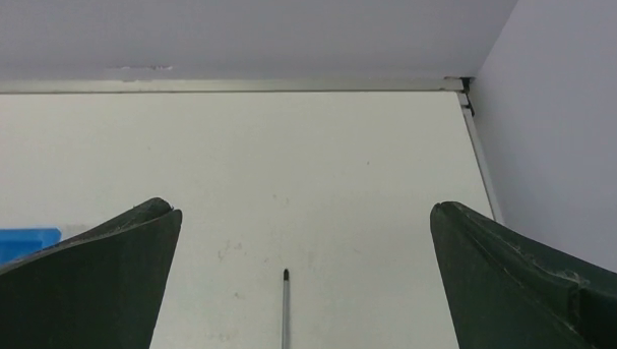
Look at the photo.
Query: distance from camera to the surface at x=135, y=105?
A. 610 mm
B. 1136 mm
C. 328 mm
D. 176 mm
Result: A
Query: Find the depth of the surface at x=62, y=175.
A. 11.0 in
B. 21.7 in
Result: B
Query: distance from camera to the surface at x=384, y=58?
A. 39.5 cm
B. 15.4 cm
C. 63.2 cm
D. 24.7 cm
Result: C
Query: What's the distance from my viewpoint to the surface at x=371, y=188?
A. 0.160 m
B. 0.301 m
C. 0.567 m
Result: C
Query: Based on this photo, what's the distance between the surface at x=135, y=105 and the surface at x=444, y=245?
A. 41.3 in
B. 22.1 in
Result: B
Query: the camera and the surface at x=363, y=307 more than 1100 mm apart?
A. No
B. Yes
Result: A
